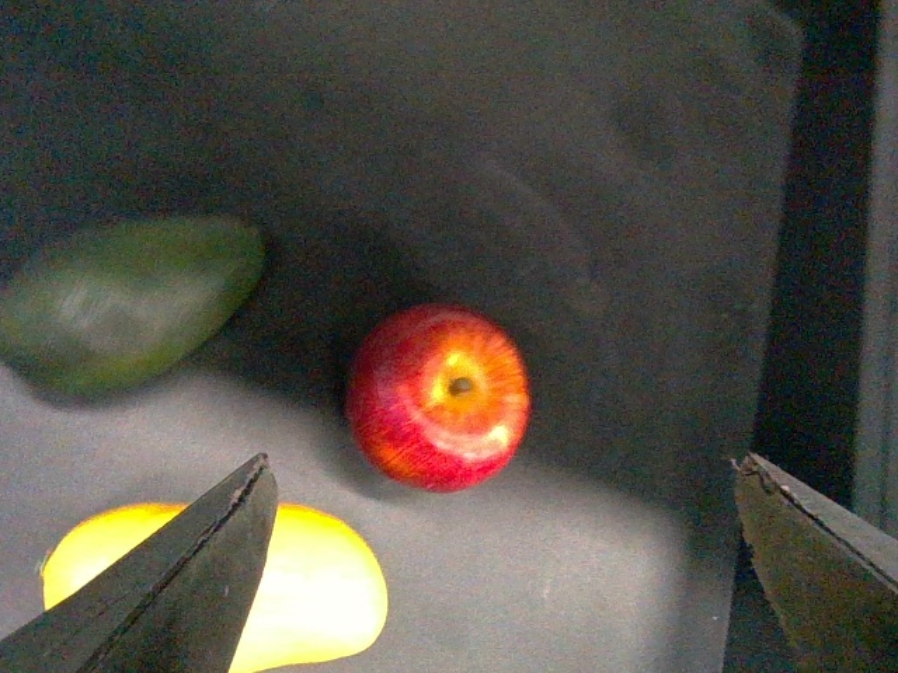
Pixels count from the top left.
To face the mango head-on, the hand should translate 6 cm left and 11 cm down.
Measured along the approach axis, the fingertips are short of the apple by 10 cm.
To grasp the apple, the jaws have to slide left.
Along the tool axis, the mango sits beyond the tool tip by 5 cm.
